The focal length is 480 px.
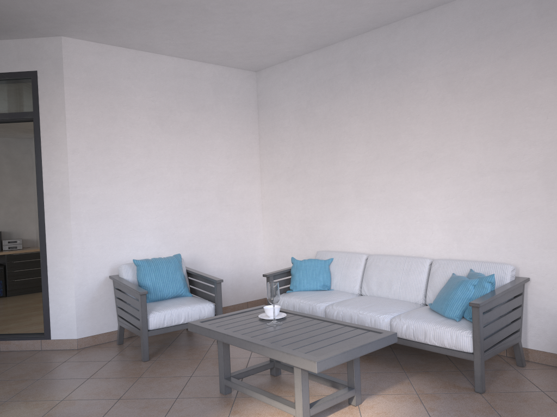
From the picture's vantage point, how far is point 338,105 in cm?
498

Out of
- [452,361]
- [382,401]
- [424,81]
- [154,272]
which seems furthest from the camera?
[154,272]

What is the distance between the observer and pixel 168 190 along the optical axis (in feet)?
16.8

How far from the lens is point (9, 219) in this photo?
8453mm

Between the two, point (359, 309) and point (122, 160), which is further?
point (122, 160)

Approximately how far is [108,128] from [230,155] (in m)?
1.46

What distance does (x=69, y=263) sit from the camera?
447cm

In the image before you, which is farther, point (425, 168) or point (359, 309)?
point (425, 168)

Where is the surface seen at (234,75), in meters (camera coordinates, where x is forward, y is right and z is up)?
(5.72, -0.53, 1.58)

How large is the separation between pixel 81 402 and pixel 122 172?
228 cm

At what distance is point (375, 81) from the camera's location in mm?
4619

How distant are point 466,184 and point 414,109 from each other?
0.84 m

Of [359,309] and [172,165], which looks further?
[172,165]

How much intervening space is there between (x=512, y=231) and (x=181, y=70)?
12.0 feet

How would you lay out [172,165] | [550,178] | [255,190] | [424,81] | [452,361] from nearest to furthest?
[550,178] → [452,361] → [424,81] → [172,165] → [255,190]

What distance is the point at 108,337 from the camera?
4.68 metres

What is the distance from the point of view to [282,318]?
3.42 meters

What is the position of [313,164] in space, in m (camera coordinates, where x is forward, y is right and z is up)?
(5.28, 0.38, 0.49)

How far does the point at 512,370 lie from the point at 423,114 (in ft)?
7.16

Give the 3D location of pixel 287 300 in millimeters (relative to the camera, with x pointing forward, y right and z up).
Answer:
(4496, 84, -859)

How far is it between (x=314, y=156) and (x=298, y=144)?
29 centimetres

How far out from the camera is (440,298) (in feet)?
11.8

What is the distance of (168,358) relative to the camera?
4119mm
